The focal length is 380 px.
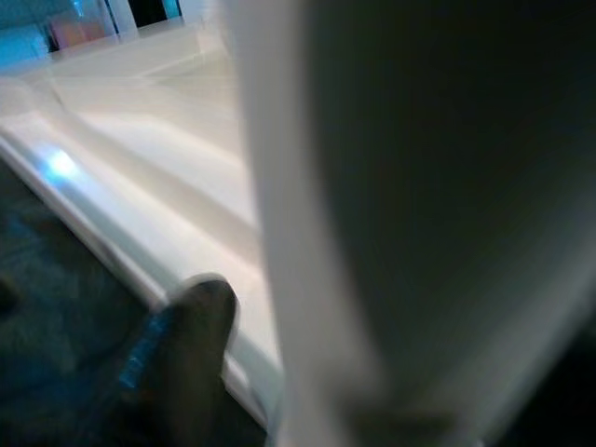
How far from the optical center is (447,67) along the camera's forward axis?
55 millimetres

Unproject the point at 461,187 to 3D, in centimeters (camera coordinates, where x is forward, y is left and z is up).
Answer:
(6.2, -2.7, 0.5)

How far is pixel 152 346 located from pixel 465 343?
0.065m

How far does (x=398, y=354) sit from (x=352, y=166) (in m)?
0.044

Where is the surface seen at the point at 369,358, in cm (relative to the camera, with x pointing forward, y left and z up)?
(8.5, -1.6, -3.2)

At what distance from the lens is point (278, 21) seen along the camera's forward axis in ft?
0.236

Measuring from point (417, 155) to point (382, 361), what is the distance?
0.047 metres

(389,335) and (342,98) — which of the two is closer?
(342,98)

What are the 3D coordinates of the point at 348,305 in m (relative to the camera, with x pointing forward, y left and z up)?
(0.085, -0.011, -0.020)

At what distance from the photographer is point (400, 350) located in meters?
0.083

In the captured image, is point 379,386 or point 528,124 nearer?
point 528,124

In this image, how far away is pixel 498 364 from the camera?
0.084 meters

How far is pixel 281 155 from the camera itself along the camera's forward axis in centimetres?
8.0

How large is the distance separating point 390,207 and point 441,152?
0.013 m

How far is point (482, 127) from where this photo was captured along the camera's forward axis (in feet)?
0.189

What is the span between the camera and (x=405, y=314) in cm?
8.1

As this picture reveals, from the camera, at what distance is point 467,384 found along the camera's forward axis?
0.083 metres

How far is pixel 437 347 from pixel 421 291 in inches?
0.62

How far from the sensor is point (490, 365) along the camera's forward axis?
0.084 metres

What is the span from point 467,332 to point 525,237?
0.087 ft
